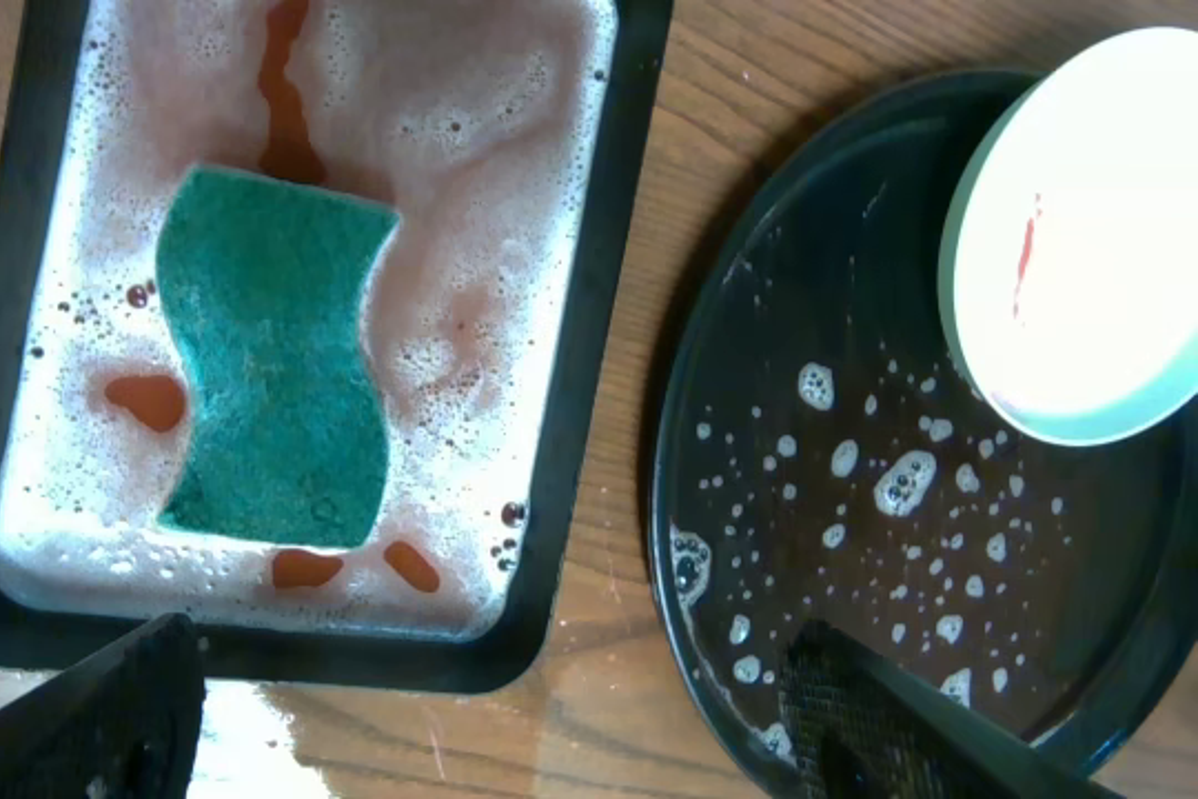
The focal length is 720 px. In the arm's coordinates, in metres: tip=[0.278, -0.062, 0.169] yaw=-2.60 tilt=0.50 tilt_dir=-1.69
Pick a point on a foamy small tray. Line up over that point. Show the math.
Foamy small tray: pixel (12, 620)
Going straight down, the gripper lands at: (346, 474)
Error right in the picture ≈ -0.100 m
Error up in the picture ≈ -0.042 m
Picture right, in the arm's axes = (cos(yaw), sin(yaw)) = (cos(-2.60), sin(-2.60)) = (-0.857, -0.516)
Picture up, in the arm's axes = (-sin(yaw), cos(yaw)) = (0.516, -0.857)
Move = error right · picture right + error up · picture up = -0.100 · (-0.857, -0.516) + (-0.042) · (0.516, -0.857) = (0.064, 0.088) m
Target = tip + move = (0.278, -0.062) + (0.064, 0.088) = (0.342, 0.026) m
Distance to move = √(0.064² + 0.088²) = 0.109 m
Lined up before the move (within 0.02 m)? 0.109 ≥ 0.02, so no
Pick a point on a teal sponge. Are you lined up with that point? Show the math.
Teal sponge: pixel (269, 243)
Going straight down, the gripper lands at: (346, 474)
Error right in the picture ≈ -0.023 m
Error up in the picture ≈ 0.074 m
Picture right, in the arm's axes = (cos(yaw), sin(yaw)) = (cos(-2.60), sin(-2.60)) = (-0.857, -0.516)
Picture up, in the arm's axes = (-sin(yaw), cos(yaw)) = (0.516, -0.857)
Move = error right · picture right + error up · picture up = -0.023 · (-0.857, -0.516) + 0.074 · (0.516, -0.857) = (0.058, -0.052) m
Target = tip + move = (0.278, -0.062) + (0.058, -0.052) = (0.336, -0.114) m
Distance to move = √(0.058² + (-0.052)²) = 0.078 m
Lined up (within 0.02 m)? 0.078 ≥ 0.02, so no
